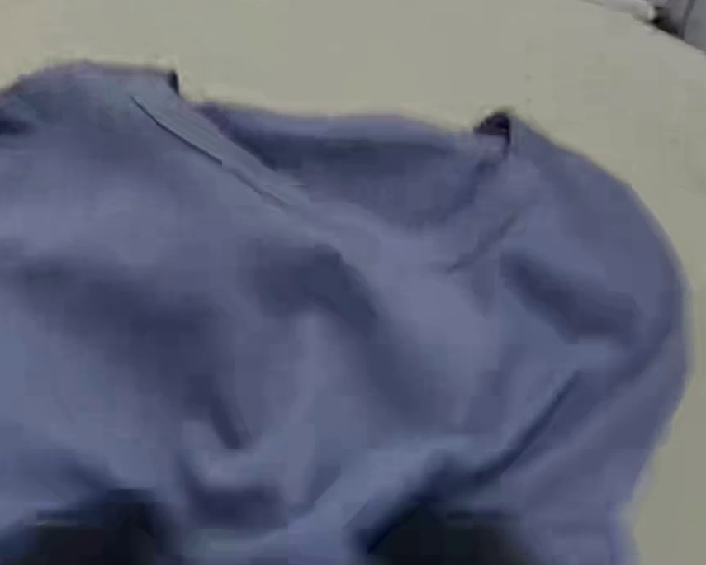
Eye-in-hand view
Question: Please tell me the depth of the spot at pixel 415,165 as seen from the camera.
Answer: Estimated at 21.5 cm.

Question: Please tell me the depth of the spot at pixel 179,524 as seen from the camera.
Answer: Estimated at 11.7 cm.

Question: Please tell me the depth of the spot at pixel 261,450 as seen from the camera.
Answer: Estimated at 13.2 cm.

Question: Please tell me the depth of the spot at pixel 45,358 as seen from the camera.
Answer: Estimated at 13.5 cm.

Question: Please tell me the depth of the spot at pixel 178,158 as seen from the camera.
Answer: Estimated at 17.9 cm.

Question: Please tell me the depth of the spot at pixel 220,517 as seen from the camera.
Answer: Estimated at 12.1 cm.

